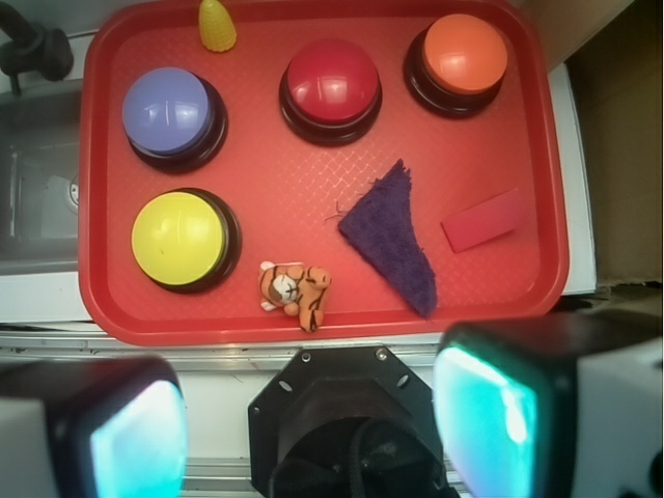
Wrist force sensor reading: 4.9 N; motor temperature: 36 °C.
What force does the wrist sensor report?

It reports 4.9 N.

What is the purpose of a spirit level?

A spirit level is used to check whether a surface is perfectly horizontal or vertical.

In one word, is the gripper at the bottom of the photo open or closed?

Open.

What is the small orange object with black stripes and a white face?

It is a small toy tiger figure.

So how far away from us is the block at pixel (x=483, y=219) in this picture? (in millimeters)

279 mm

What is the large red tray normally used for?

It is normally used for carrying or holding food and other items.

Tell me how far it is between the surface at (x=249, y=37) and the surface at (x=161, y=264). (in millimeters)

211 mm

